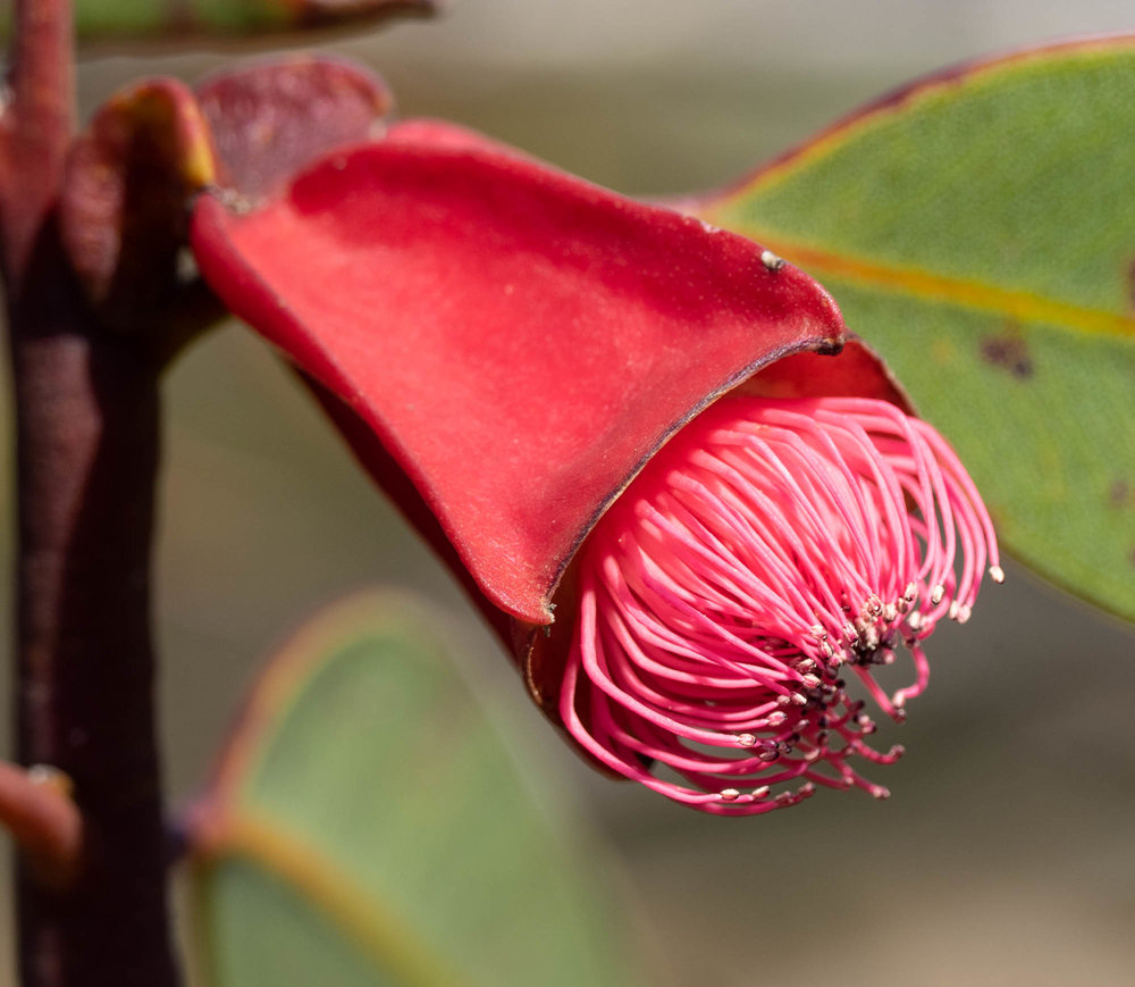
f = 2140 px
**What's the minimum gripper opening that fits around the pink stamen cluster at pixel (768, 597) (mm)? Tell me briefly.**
Around 32 millimetres across.

